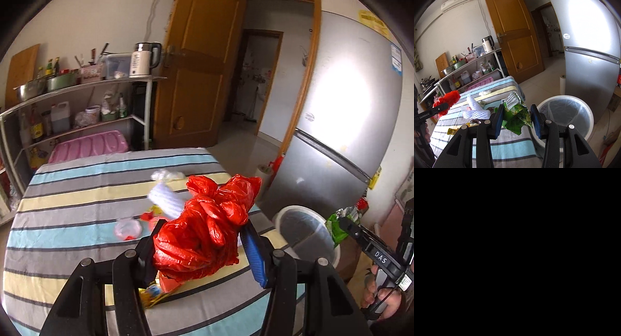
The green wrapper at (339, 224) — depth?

6.6 in from the camera.

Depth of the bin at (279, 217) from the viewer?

Approximately 15.4 in.

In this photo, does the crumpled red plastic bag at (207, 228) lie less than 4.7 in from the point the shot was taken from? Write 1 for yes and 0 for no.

1

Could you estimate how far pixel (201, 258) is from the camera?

Somewhere near 3.1 in.

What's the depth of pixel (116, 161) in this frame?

Close to 15.4 in.

